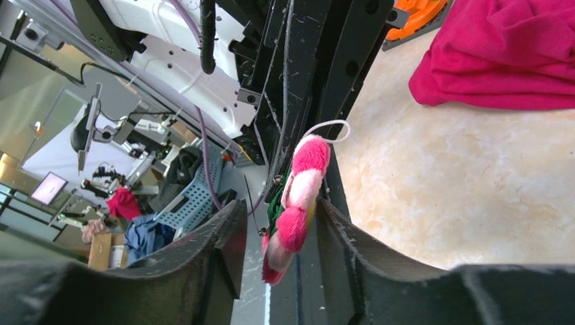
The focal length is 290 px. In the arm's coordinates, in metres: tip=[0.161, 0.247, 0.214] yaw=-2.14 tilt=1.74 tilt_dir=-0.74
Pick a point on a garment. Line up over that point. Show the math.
Garment: pixel (498, 64)
Where the gripper would land: (279, 204)
Offset right in the picture: about 0.173 m
Offset up in the picture: about 0.207 m
Picture right, in the arm's axes = (cos(yaw), sin(yaw)) = (cos(-2.14), sin(-2.14)) = (-0.539, -0.842)
Picture up, in the arm's axes = (-sin(yaw), cos(yaw)) = (0.842, -0.539)
Move = offset right * picture right + offset up * picture up = 0.173 * (-0.539, -0.842) + 0.207 * (0.842, -0.539) = (0.081, -0.257) m
New position = tip + move = (0.161, 0.247) + (0.081, -0.257) = (0.242, -0.010) m
Distance to move = sqrt(0.081^2 + (-0.257)^2) = 0.269 m
Lined up already (within 0.02 m)? 0.269 >= 0.02, so no
